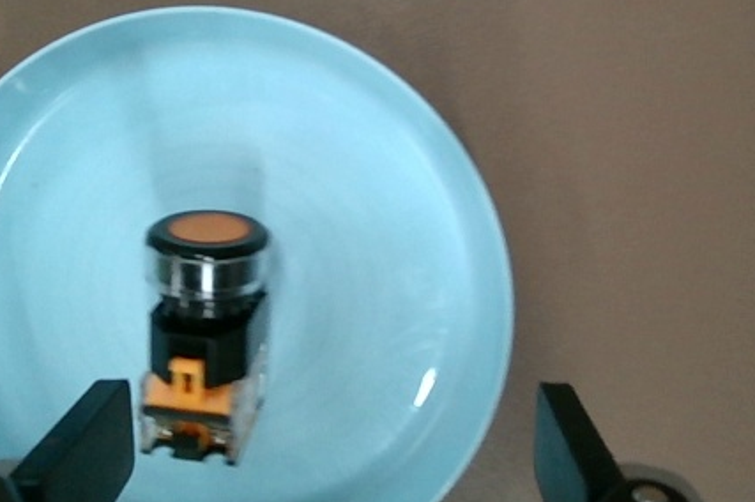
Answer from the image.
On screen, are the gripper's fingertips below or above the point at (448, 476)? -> above
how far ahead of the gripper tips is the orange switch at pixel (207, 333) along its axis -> 29 millimeters
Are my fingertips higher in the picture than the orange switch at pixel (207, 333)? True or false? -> false
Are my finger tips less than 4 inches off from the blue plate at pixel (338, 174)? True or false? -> true
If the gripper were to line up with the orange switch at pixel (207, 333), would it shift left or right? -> left
